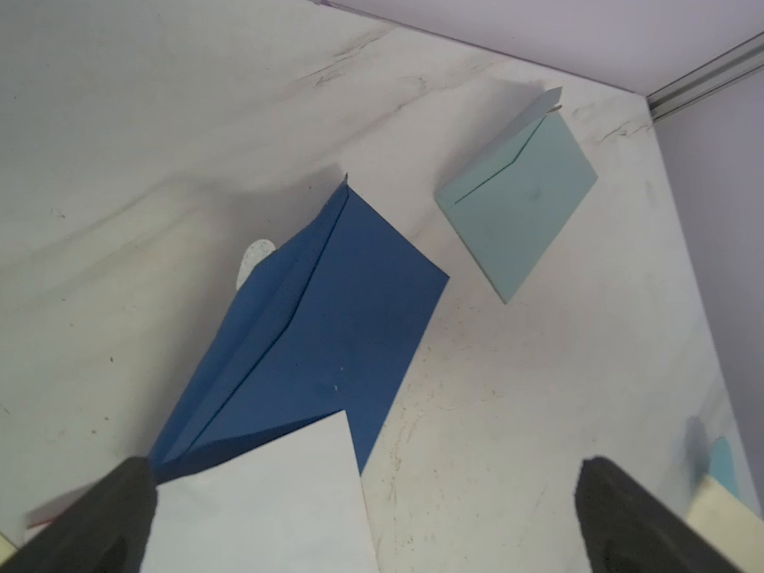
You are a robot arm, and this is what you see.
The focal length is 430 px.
Query: Is the paper @ [512, 200] positioned less than 200 mm from the arm's fingertips?
Result: Nope
Query: Relative to the gripper, how far over to the left or right is the navy envelope @ [311, 351]? (in millimetres) Just the number. Use signs: + is left.
Result: 39
Query: How far forward along the tool axis does the navy envelope @ [311, 351] sit relative to the gripper's fingertips? (in millimetres) Just the number.
Result: 161
